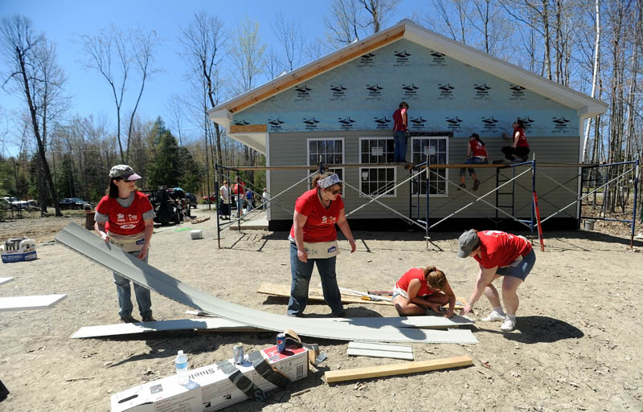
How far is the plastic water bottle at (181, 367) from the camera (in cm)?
236.3
